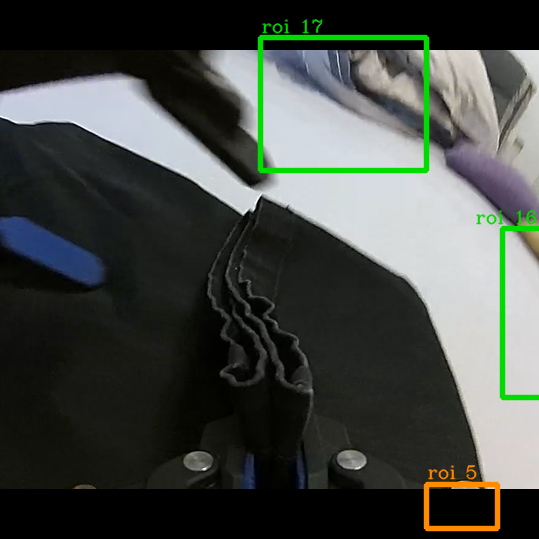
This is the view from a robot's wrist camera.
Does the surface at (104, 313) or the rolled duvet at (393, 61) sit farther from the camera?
The rolled duvet at (393, 61)
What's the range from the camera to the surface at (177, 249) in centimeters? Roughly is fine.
~22 cm
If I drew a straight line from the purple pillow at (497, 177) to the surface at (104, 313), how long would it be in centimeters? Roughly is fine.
~111 cm
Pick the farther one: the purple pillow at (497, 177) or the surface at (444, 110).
The surface at (444, 110)
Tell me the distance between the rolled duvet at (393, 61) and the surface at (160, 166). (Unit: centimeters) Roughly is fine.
~93 cm
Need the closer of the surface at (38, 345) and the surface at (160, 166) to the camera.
The surface at (38, 345)
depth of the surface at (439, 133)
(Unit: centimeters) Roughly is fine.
~116 cm
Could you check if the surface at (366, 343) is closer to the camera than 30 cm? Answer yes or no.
Yes
